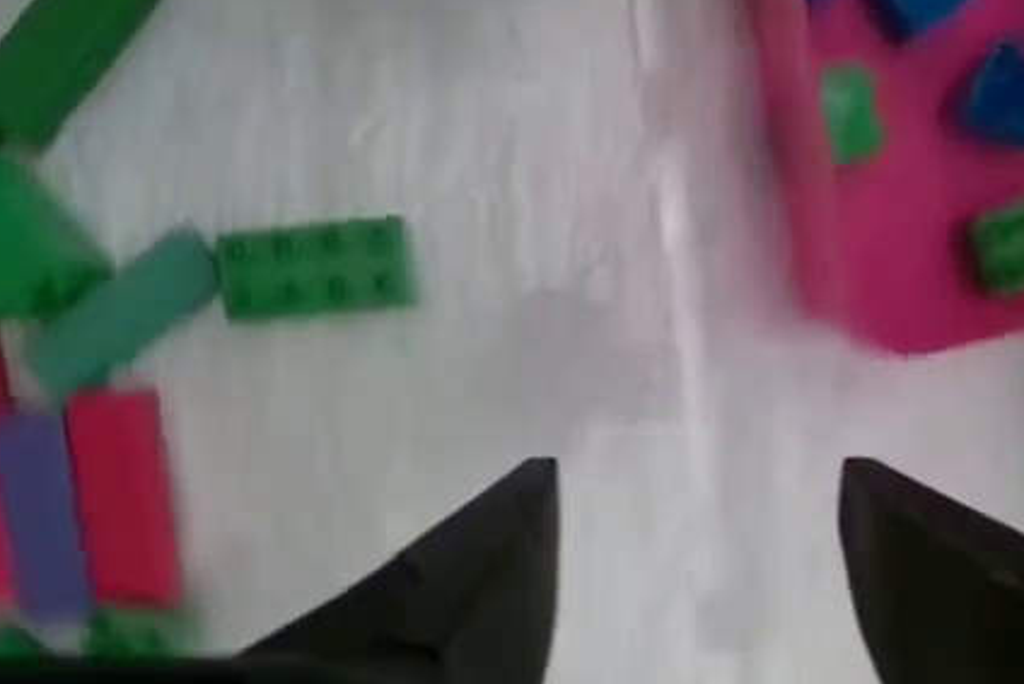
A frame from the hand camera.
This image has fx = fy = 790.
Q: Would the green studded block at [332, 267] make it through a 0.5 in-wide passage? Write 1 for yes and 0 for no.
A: 0
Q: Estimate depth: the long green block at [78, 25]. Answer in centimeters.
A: Its depth is about 27.0 cm.
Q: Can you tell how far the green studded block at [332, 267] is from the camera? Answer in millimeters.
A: The depth is 277 mm.
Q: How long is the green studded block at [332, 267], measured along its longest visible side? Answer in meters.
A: Best guess, 0.066 m.
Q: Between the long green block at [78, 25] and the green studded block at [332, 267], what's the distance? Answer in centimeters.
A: Straight line: 12.0 cm.
